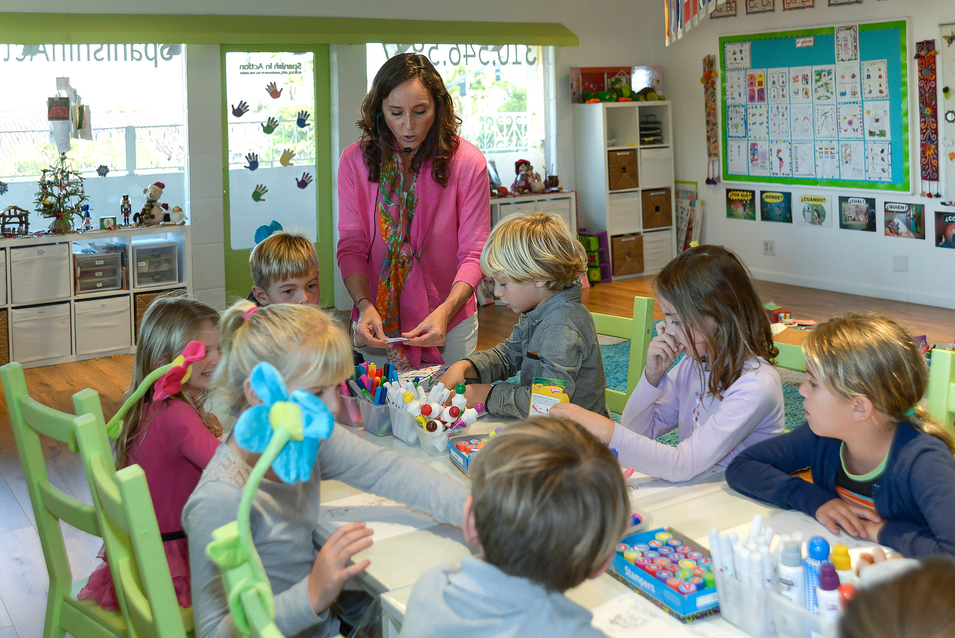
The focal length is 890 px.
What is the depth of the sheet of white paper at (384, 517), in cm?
146.3
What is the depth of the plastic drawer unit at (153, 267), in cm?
528.1
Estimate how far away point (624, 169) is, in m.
7.078
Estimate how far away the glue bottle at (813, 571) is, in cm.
105.4
